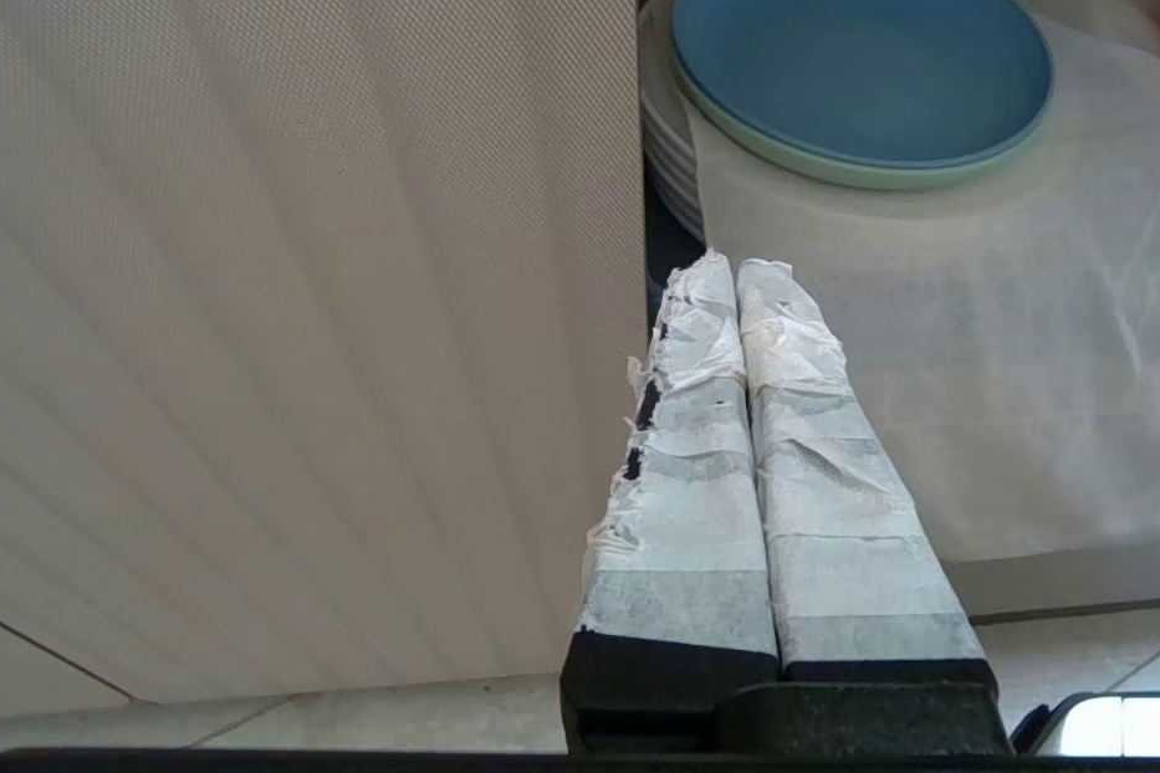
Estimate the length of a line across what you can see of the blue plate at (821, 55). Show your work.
Actual span ≈ 19.3 cm
Edges: (669, 38), (1054, 81)
Span in the image = sqrt((1054 - 669)^2 + (81 - 38)^2) = 387 px
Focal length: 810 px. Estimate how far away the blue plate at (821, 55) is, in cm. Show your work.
Depth = focal length * actual span / span in the image = 810 * 19.3 / 387 = 40.4 cm
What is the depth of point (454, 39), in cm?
22.3
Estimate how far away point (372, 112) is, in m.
0.238
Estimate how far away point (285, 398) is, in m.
0.339
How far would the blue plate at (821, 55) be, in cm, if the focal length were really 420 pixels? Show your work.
Depth = focal length * actual span / span in the image = 420 * 19.3 / 387 = 20.9 cm
